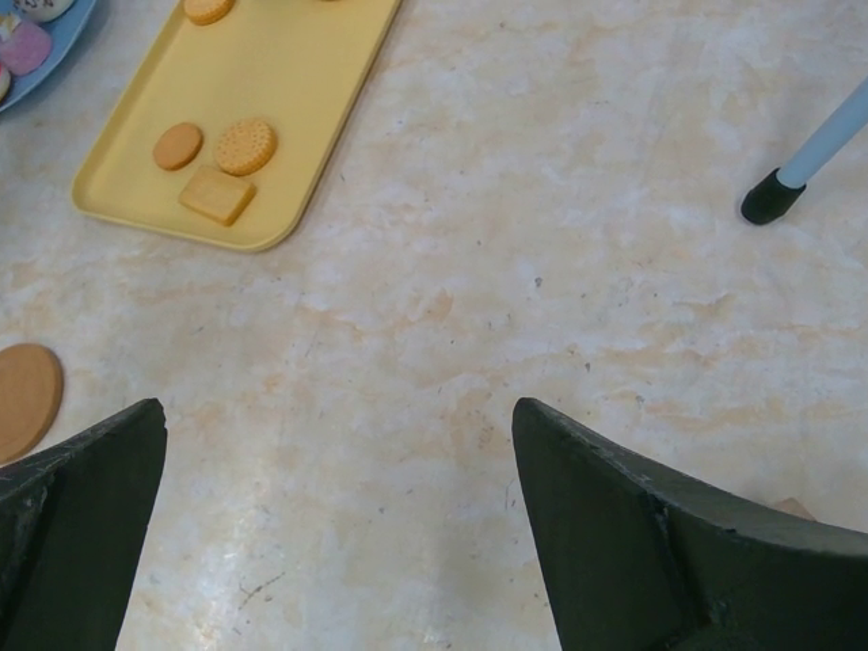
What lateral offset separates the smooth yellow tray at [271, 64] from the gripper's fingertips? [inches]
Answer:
2.4 in to the left
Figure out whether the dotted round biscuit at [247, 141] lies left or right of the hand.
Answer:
left
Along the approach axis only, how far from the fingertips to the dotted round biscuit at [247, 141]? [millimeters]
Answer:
306 mm
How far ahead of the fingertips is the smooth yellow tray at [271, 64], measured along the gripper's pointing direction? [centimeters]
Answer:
39.1 cm
